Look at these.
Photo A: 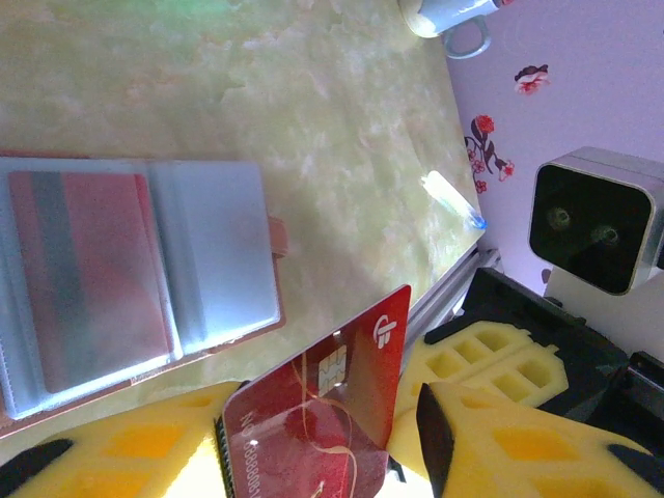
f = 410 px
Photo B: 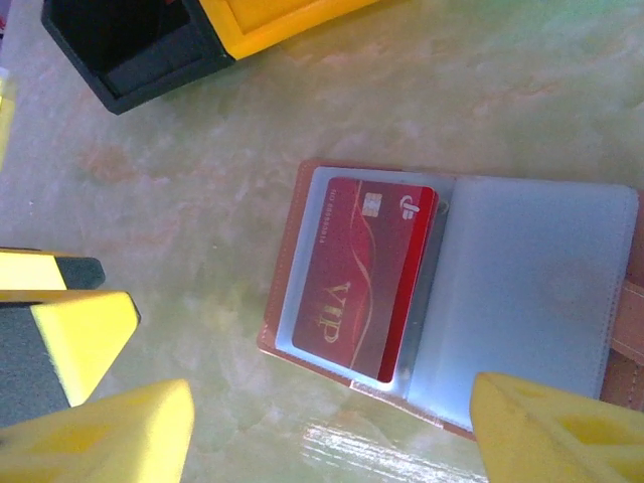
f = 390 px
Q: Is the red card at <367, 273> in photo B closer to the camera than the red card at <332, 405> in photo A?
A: no
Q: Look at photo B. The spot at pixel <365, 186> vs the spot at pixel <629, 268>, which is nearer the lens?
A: the spot at pixel <629, 268>
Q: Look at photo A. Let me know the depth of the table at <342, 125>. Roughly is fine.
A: approximately 35 centimeters
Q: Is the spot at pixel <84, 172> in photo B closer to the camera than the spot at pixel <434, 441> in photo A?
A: no
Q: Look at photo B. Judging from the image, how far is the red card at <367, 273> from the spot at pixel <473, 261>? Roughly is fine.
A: approximately 5 centimeters
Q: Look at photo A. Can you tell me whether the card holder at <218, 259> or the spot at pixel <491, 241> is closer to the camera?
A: the card holder at <218, 259>
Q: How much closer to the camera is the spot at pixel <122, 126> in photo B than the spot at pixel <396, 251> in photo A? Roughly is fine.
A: 7 centimeters
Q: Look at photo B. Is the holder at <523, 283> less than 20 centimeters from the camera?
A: yes
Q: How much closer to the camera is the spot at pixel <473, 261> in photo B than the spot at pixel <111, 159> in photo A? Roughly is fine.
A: 4 centimeters
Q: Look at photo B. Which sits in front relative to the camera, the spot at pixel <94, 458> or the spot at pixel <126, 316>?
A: the spot at pixel <94, 458>
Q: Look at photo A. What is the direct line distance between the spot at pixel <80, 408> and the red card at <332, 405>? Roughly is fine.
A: approximately 13 centimeters
